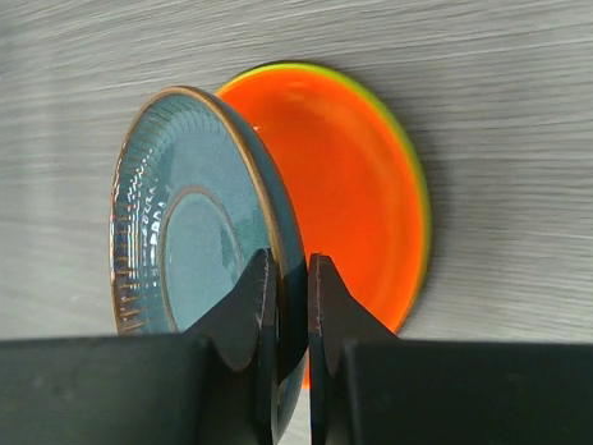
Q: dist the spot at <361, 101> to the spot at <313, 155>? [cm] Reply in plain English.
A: I get 4 centimeters.
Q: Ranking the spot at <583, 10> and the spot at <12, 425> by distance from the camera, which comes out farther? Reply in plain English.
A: The spot at <583, 10> is further.
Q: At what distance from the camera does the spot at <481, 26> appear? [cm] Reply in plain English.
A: The camera is 21 centimeters from the spot at <481, 26>.
